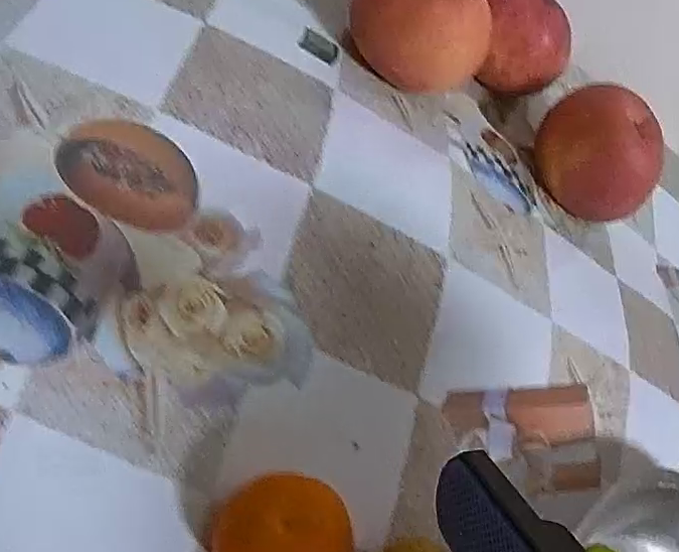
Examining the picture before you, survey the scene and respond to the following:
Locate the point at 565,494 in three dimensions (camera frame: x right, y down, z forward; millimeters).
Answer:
(108, 96, 258)

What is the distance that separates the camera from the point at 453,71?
11.37 inches

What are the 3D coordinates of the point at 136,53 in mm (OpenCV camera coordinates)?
(-78, -90, 228)

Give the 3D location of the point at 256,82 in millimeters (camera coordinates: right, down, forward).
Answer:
(-33, -82, 253)

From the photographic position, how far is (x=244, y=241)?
21.9 centimetres

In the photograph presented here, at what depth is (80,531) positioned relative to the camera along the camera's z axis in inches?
6.05

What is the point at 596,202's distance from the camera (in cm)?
32.3

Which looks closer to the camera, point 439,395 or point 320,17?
point 439,395

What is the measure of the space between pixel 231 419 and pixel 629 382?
8.71 inches

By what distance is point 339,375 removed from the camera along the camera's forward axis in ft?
0.720

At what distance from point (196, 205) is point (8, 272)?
0.071 meters

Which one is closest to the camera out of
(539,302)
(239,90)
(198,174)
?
(198,174)

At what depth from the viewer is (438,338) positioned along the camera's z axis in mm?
247

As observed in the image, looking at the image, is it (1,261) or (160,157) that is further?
(160,157)

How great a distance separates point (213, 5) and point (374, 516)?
22.8cm

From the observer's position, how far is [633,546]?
0.878ft

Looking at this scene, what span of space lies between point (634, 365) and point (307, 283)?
0.201m

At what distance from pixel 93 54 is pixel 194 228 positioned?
8.3 cm

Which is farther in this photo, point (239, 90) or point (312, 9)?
point (312, 9)

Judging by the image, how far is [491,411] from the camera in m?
0.249

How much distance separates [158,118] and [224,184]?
3.6cm

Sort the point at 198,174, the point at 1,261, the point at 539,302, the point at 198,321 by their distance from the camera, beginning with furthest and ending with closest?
the point at 539,302 > the point at 198,174 > the point at 198,321 > the point at 1,261

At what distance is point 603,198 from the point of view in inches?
12.53
